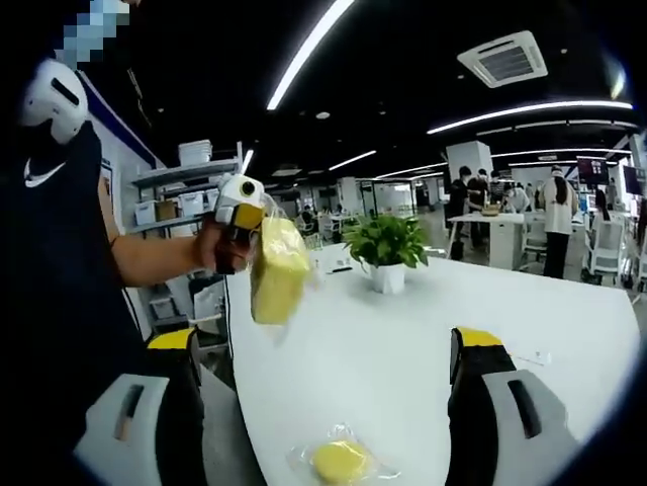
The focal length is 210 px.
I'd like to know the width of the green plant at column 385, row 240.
19.1 cm
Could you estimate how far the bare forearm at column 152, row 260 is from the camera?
28.6 cm
